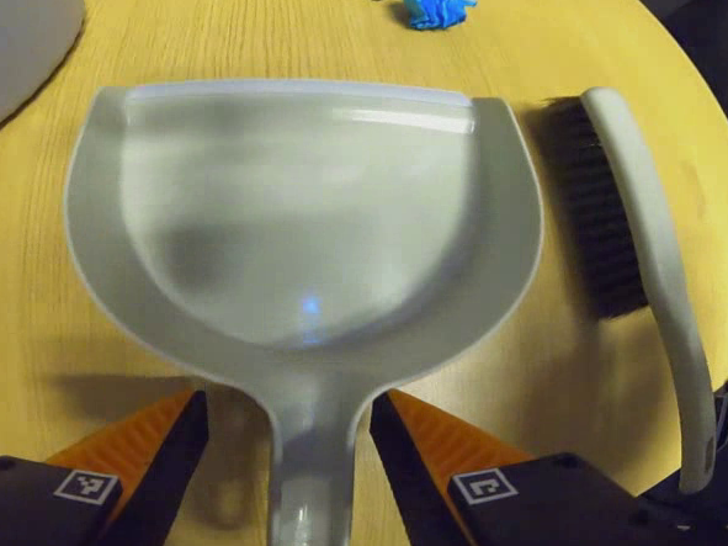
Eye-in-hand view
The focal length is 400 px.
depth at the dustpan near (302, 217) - 0.155 meters
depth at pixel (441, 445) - 0.101 meters
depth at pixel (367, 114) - 0.156 meters
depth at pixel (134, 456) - 0.080 meters
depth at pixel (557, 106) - 0.193 meters
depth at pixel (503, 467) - 0.082 meters
